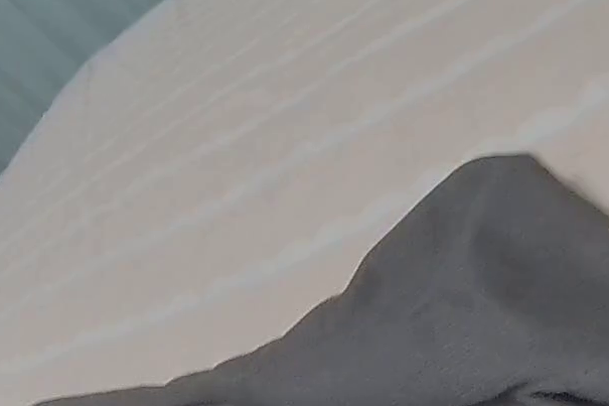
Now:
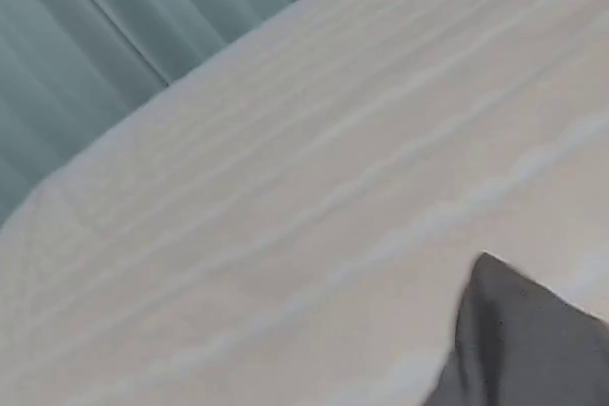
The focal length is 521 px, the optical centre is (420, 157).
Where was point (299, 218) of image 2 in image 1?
[313, 40]
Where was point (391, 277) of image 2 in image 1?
[370, 66]
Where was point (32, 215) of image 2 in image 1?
[84, 82]
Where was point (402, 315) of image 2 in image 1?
[373, 86]
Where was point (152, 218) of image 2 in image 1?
[197, 60]
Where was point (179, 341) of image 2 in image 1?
[218, 129]
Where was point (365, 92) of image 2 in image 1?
out of view
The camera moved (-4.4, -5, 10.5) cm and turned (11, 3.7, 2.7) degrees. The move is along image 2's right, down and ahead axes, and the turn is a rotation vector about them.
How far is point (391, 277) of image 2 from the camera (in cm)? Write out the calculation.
Same point in image 1: (370, 66)
Lens distortion: small
Corrected for the turn = (370, 66) rotated by (-11, -3.7, -2.7) degrees = (335, 170)
Disparity in y = 170 - 277 = -107 px
Pixels from centre = 170 - 157 = 13 px
Depth = (focal length * move down - pixels from centre * move ahead) / disparity = (521 * (-5) - 13 * 10.5) / (-107) = (-2605 - 136.5) / (-107) = -2741.5 / (-107) = 25.6 cm
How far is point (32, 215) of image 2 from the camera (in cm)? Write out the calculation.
Same point in image 1: (84, 82)
Lens distortion: too large to triangulate
Estimated depth ~ 88.7 cm
